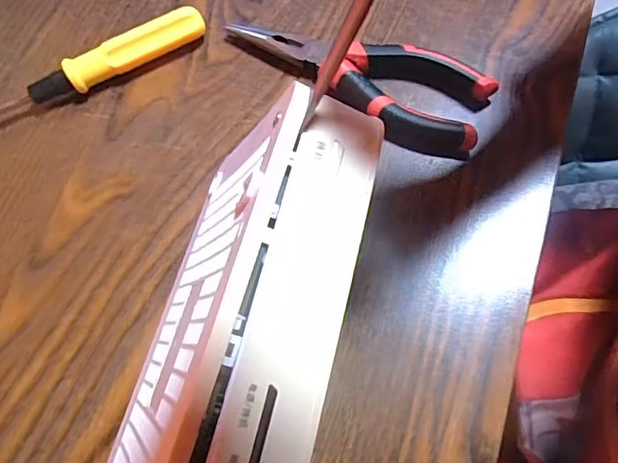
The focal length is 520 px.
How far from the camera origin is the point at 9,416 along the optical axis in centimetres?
25.9

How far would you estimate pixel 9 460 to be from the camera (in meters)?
0.252

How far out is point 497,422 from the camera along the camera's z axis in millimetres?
238

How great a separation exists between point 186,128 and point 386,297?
0.482 ft

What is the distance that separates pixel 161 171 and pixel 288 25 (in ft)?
0.388

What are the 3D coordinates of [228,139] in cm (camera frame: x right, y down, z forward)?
(-4.5, -5.3, 29.3)

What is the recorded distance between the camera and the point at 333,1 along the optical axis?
31.6cm

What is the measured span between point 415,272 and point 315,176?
11.9cm

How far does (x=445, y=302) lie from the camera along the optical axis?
10.06 inches

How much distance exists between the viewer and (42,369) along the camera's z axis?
26.5 centimetres

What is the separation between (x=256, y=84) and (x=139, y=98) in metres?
0.069

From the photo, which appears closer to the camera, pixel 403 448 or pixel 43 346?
pixel 403 448

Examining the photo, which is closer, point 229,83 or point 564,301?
point 229,83

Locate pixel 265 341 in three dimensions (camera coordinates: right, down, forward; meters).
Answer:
(-0.012, 0.030, 0.150)

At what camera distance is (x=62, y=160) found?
29.8cm

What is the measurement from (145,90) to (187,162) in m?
0.056

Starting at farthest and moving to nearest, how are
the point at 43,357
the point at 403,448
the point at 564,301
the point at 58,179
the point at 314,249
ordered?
the point at 564,301 > the point at 58,179 > the point at 43,357 > the point at 403,448 > the point at 314,249

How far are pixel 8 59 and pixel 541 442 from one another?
1.474 ft

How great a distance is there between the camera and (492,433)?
23.7 cm

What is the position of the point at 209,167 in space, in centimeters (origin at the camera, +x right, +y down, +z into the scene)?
(-5.4, -3.6, 28.9)

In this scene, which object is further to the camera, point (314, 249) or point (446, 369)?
point (446, 369)

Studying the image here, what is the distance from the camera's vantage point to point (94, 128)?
11.93 inches

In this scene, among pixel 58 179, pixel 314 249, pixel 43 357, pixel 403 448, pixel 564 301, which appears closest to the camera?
pixel 314 249
